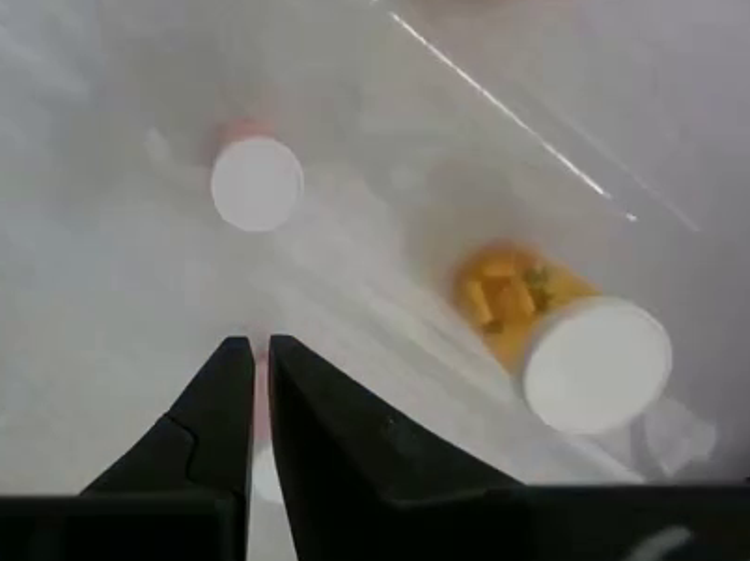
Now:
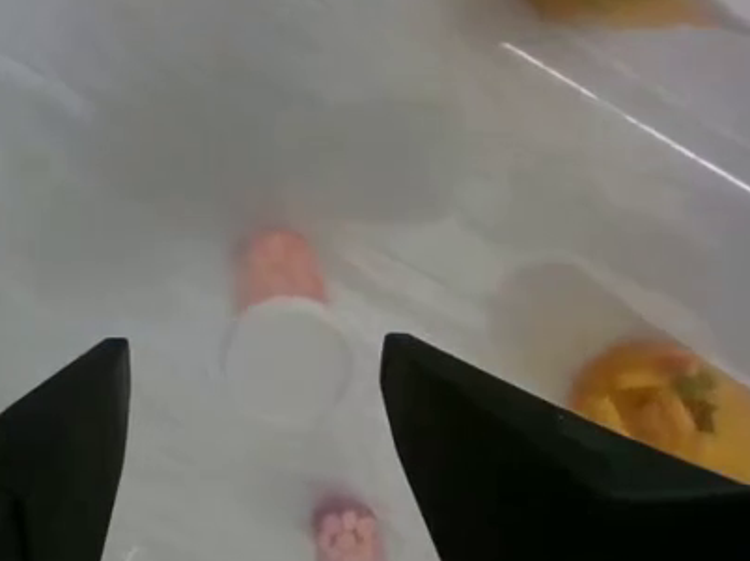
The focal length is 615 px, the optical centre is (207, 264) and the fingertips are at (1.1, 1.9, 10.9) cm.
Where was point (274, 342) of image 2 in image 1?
[249, 163]
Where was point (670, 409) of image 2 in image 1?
[520, 293]
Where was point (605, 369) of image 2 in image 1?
[477, 262]
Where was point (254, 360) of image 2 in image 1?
[234, 175]
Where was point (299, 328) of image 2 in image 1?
[267, 155]
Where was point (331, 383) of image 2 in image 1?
[284, 203]
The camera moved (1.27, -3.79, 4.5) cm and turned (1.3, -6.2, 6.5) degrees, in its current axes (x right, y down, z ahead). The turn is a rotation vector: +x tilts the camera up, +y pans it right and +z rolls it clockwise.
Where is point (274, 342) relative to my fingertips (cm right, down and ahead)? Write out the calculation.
In image 1: (249, 163)
Lens distortion: small
Without the rotation = (249, 163) rotated by (-1.3, 6.2, -6.5) degrees = (305, 168)
Disparity in y = 168 - 342 = -174 px
Pixels from centre = 168 - 264 = -96 px
Depth = (focal length * move down - pixels from centre * move ahead) / disparity = (615 * (-3.79) - (-96) * 4.5) / (-174) = (-2330.85 - (-432)) / (-174) = -1898.85 / (-174) = 10.9 cm
Right of the camera = (x - centre x) * depth / focal length = (274 - 207) * 10.9 / 615 = 1.2 cm
Down from the camera = (y - centre y) * depth / focal length = (342 - 264) * 10.9 / 615 = 1.4 cm
From the fingertips = (right, down, depth) - fingertips = (1.2, 1.4, 10.9) - (1.1, 1.9, 10.9) = (0.1, -0.5, 0.0) cm
Between the fingers? yes
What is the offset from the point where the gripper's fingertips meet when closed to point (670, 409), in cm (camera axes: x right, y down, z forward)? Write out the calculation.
In image 1: (520, 293)
Lens distortion: small
Without the rotation = (520, 293) rotated by (-1.3, 6.2, -6.5) degrees = (611, 267)
Disparity in y = 267 - 409 = -142 px
Pixels from centre = 267 - 264 = 3 px
Depth = (focal length * move down - pixels from centre * move ahead) / disparity = (615 * (-3.79) - 3 * 4.5) / (-142) = (-2330.85 - 13.5) / (-142) = -2344.35 / (-142) = 16.5 cm
Right of the camera ~ 12.6 cm
Down from the camera ~ 3.9 cm
From the fingertips = (right, down, depth) - fingertips = (12.6, 3.9, 16.5) - (1.1, 1.9, 10.9) = (11.5, 2.0, 5.6) cm
Between the fingers? no
